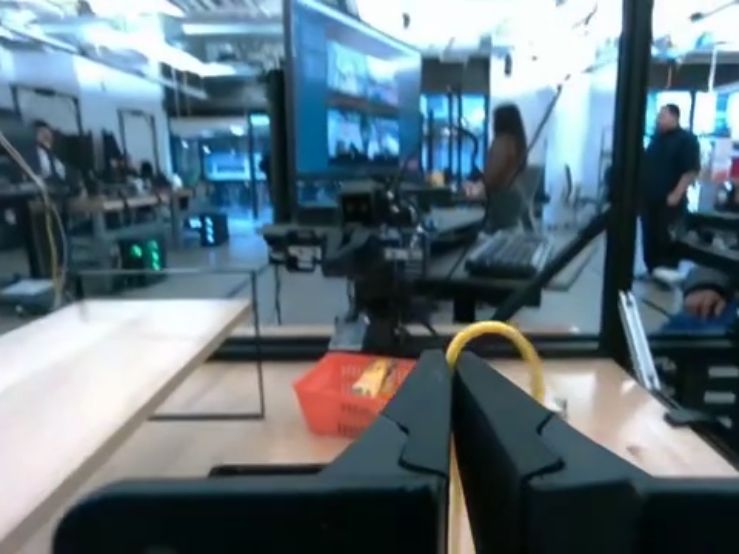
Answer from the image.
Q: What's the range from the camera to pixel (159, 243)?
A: 441.4 centimetres.
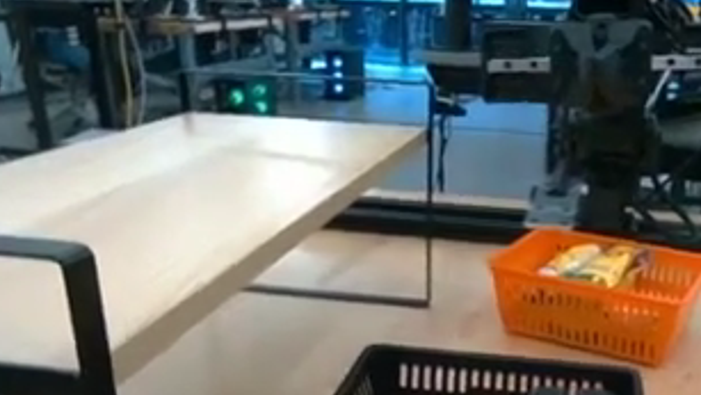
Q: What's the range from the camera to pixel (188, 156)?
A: 49.2 centimetres.
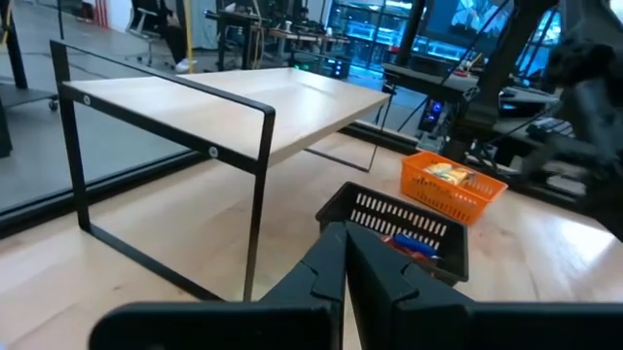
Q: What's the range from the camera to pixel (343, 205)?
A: 41.6 centimetres.
